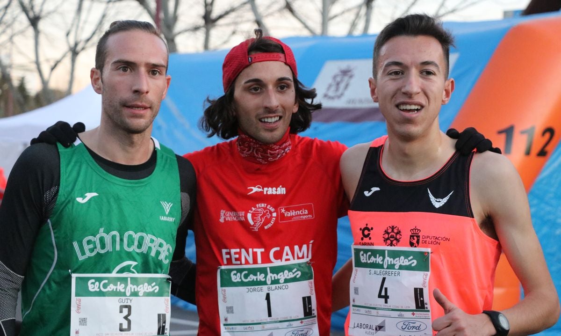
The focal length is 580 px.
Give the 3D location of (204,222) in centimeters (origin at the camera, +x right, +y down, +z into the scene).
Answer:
(-37, 27, 282)

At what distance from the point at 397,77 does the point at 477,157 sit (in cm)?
48

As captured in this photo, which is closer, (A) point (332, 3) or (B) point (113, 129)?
(B) point (113, 129)

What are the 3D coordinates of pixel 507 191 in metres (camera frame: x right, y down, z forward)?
(0.90, 0.09, 2.31)

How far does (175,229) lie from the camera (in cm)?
258

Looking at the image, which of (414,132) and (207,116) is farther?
(207,116)

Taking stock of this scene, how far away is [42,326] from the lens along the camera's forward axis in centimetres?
233

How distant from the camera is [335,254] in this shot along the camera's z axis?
290 centimetres

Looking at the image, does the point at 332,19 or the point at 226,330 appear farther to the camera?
the point at 332,19

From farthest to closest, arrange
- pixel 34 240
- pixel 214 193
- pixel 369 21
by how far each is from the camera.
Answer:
pixel 369 21
pixel 214 193
pixel 34 240

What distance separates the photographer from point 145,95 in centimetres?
250

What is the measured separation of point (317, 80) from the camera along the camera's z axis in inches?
244

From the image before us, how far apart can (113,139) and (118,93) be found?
0.66ft

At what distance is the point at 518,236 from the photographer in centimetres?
229

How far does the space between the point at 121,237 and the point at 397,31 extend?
1.50 m

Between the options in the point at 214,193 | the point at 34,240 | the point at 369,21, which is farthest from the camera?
the point at 369,21

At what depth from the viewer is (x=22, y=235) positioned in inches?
89.0

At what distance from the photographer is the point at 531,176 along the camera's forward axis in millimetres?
4586

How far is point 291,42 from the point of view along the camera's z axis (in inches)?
283

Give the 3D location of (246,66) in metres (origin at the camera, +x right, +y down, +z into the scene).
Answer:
(-0.17, -0.51, 2.92)

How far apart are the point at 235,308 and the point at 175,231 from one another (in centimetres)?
46

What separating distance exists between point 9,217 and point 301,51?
187 inches

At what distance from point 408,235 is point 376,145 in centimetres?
57
